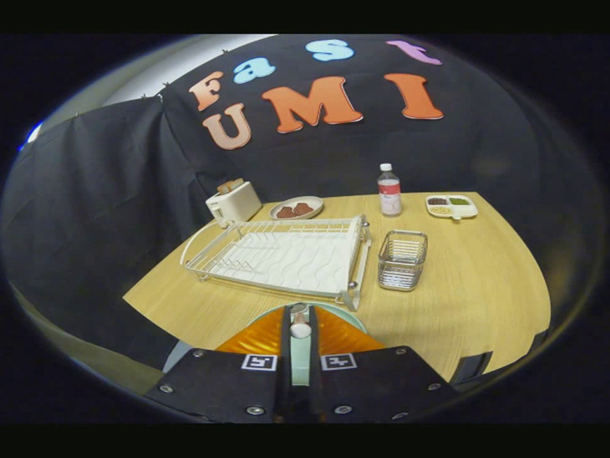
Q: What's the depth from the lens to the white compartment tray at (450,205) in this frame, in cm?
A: 49.9 centimetres
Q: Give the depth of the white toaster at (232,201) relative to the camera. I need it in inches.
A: 27.8 inches
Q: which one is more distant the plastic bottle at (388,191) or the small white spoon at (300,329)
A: The plastic bottle
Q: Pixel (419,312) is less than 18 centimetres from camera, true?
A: No
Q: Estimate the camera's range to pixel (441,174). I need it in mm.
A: 643 millimetres
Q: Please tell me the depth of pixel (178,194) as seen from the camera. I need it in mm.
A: 1056 millimetres
